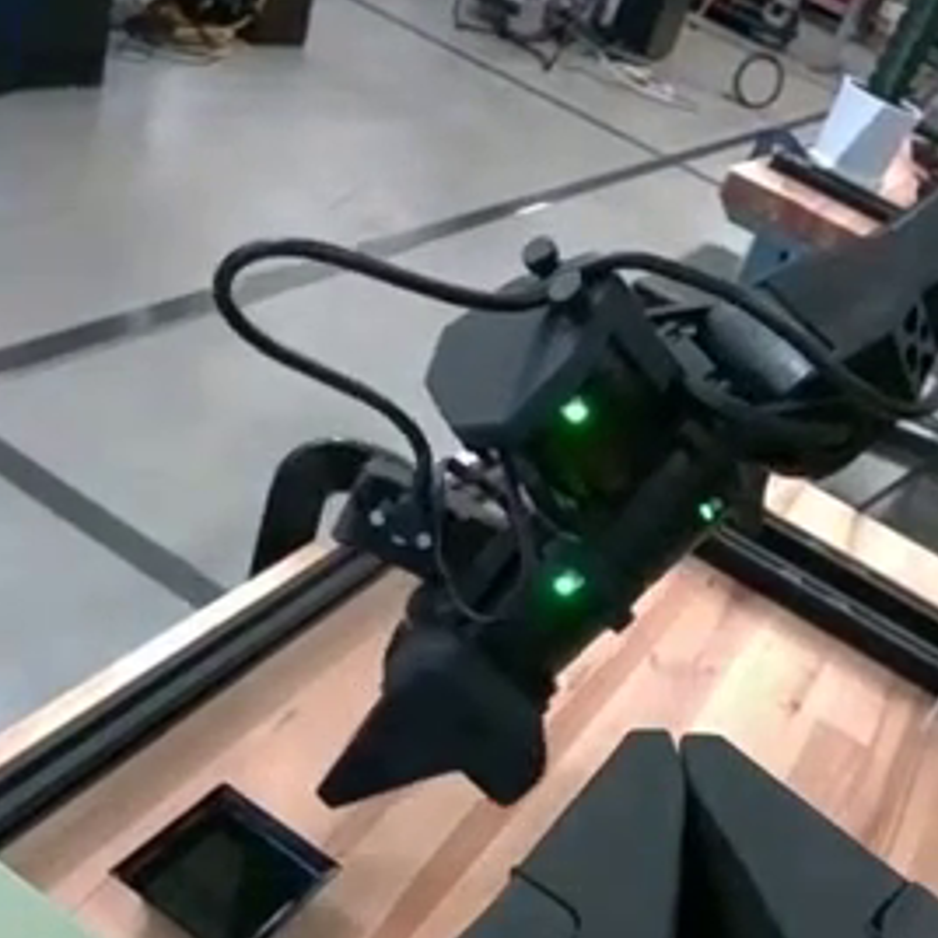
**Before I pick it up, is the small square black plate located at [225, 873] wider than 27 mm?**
yes

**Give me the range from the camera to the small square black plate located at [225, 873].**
44 cm, roughly.

